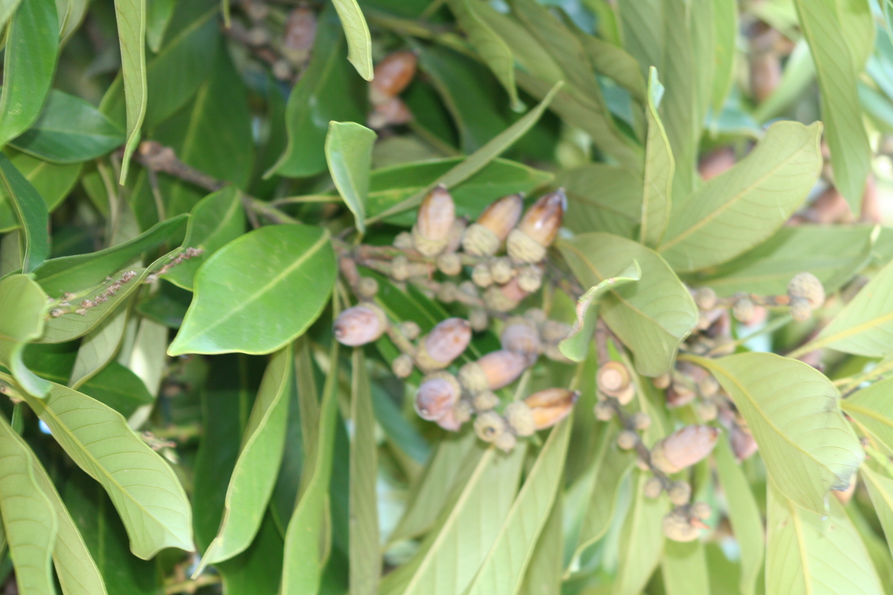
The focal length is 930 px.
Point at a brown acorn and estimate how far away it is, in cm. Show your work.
Position in the image: (684, 448)
Endpoints: (652, 463), (718, 431)
Apparent span = sqrt((718 - 652)^2 + (463 - 431)^2) = 73 px
Physical span: about 2.2 cm
Distance from the camera = focal length * physical span / apparent span = 930 * 2.2 / 73 = 28.0 cm
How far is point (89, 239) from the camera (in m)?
0.366
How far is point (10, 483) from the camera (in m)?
0.238
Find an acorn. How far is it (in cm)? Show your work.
Position in the image: (537, 228)
Endpoints: (515, 260), (562, 189)
Apparent span = sqrt((562 - 515)^2 + (260 - 189)^2) = 85 px
Physical span: about 2.7 cm
Distance from the camera = focal length * physical span / apparent span = 930 * 2.7 / 85 = 29.5 cm
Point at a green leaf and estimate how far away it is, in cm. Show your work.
Position in the image: (255, 463)
Endpoints: (225, 559), (289, 343)
Apparent span = sqrt((289 - 225)^2 + (559 - 343)^2) = 225 px
Physical span: about 6.3 cm
Distance from the camera = focal length * physical span / apparent span = 930 * 6.3 / 225 = 26.0 cm
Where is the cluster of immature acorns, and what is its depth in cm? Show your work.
Position in the image: (455, 333)
Endpoints: (443, 186), (481, 438)
Apparent span = sqrt((481 - 443)^2 + (438 - 186)^2) = 255 px
Physical span: about 8.1 cm
Distance from the camera = focal length * physical span / apparent span = 930 * 8.1 / 255 = 29.5 cm
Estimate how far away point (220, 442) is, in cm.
33.5
